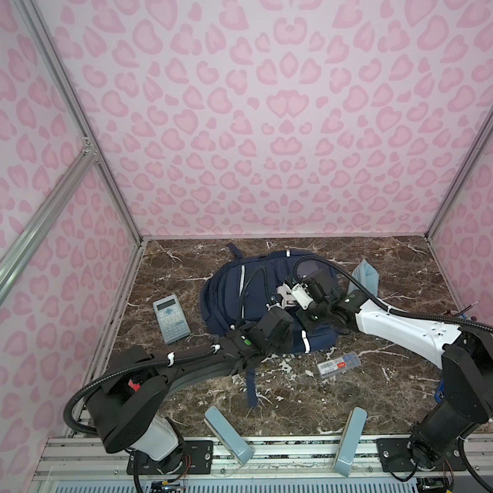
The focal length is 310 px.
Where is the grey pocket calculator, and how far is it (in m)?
(173, 325), 0.970 m
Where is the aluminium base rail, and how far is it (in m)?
(308, 466), 0.737 m
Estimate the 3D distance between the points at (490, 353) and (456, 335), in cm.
5.2
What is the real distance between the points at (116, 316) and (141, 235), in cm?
36.9
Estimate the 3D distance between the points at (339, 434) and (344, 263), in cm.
57.1
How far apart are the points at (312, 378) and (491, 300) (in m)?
0.612
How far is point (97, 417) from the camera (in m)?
0.447
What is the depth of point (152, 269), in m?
1.138
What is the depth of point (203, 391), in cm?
85.7
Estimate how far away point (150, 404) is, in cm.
43.2
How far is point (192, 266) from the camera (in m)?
1.139
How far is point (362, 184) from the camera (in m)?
1.094
